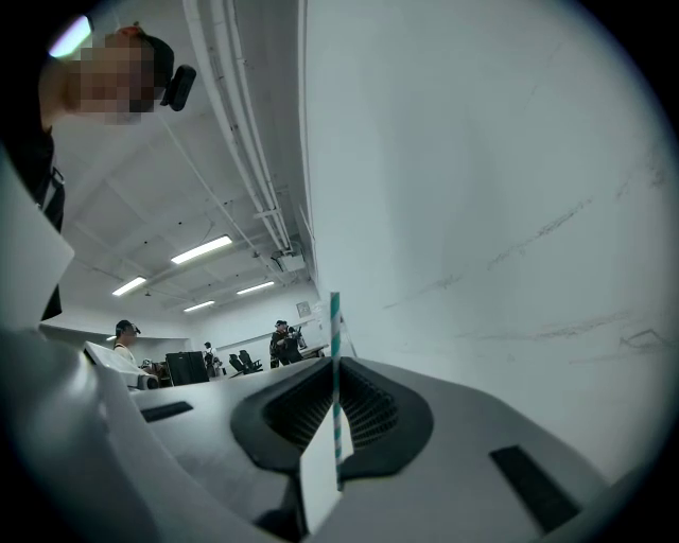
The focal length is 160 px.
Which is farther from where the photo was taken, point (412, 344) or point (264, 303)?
point (264, 303)

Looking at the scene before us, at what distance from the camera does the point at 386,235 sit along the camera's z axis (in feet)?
1.310

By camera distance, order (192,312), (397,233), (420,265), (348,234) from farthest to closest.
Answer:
(192,312)
(348,234)
(397,233)
(420,265)

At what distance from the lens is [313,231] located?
1836 mm

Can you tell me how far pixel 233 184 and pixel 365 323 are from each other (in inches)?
111.06

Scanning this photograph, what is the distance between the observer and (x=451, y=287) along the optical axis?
0.789ft

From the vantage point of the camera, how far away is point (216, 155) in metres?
1.645

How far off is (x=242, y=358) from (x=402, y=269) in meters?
5.300

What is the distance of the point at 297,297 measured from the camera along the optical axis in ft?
16.103

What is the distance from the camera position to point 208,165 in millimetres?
1699

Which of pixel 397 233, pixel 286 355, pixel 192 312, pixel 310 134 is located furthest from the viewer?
pixel 192 312

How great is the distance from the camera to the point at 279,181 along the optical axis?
238.7 cm

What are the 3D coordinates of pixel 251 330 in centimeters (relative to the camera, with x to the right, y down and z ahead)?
(-269.1, 175.5, 445.2)

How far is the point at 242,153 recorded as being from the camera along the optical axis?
1.250 meters

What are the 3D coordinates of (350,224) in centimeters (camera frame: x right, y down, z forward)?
(4.6, -20.0, 63.0)

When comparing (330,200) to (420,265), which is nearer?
(420,265)

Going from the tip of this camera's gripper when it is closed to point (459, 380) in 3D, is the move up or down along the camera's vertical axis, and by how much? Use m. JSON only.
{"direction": "down", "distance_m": 0.166}

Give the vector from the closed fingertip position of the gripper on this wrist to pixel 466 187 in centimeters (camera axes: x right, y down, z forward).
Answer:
(17.2, -16.5, 5.4)

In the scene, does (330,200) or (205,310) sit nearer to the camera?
(330,200)

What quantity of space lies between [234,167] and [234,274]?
10.220 ft

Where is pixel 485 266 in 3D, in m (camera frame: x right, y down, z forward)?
(0.194, -0.009, 0.170)

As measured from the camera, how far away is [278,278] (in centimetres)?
482.8

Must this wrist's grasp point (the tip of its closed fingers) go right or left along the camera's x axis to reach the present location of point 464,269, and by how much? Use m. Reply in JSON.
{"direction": "right", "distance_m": 0.196}

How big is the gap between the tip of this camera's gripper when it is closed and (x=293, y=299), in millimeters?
5048

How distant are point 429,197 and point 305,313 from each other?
469.5 cm

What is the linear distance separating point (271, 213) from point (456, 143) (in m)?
2.258

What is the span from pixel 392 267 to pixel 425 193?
0.740ft
